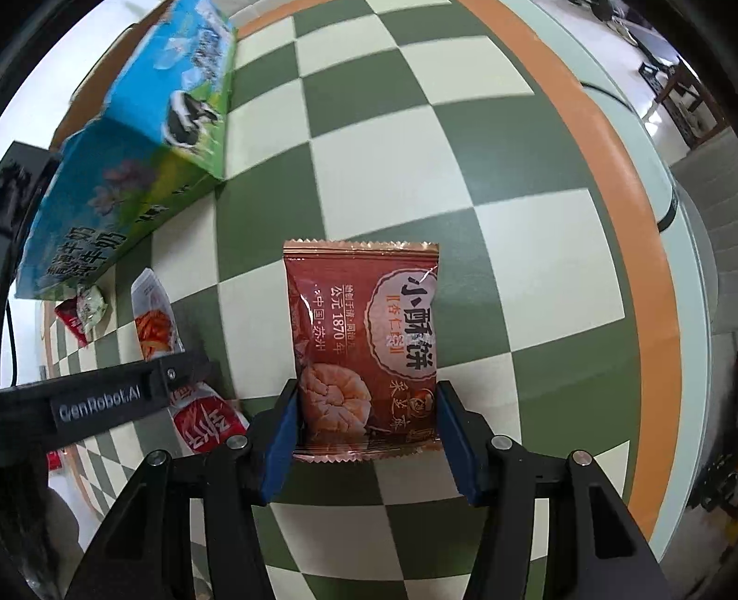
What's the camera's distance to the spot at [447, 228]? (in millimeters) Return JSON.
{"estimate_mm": 141}
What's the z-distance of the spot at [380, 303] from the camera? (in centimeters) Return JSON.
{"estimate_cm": 11.1}
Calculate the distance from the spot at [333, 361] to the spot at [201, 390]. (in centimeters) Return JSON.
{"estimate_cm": 11.2}
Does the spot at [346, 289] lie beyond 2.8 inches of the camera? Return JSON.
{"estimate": true}
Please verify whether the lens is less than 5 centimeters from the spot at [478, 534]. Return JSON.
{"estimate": false}
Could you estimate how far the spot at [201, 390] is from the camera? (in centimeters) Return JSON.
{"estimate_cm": 15.7}
